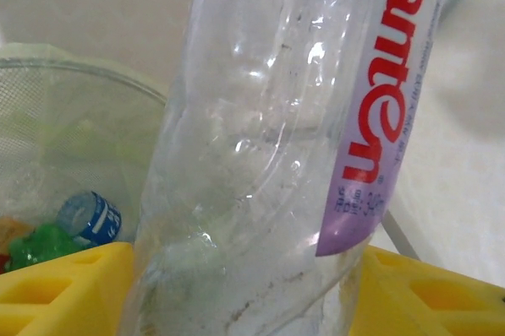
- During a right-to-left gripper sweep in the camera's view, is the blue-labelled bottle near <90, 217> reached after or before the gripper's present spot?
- after
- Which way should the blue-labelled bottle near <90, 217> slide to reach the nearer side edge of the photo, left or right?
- left
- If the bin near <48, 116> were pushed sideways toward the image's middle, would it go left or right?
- right
